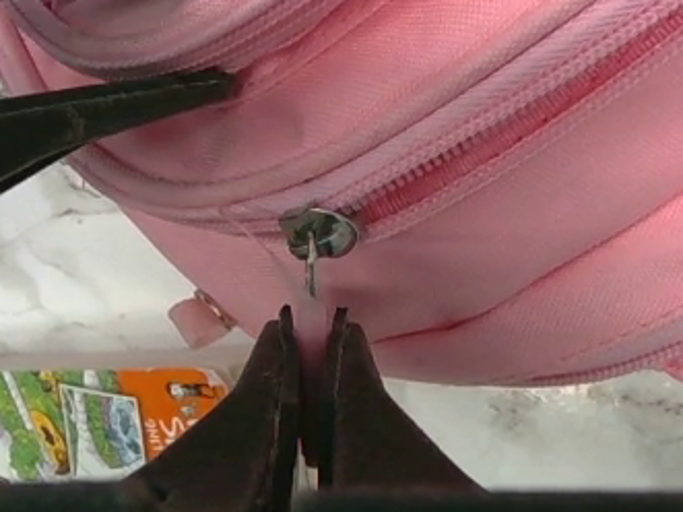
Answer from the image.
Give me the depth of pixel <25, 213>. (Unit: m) 0.340 m
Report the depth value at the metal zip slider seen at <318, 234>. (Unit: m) 0.129 m
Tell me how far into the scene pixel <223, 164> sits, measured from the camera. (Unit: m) 0.137 m
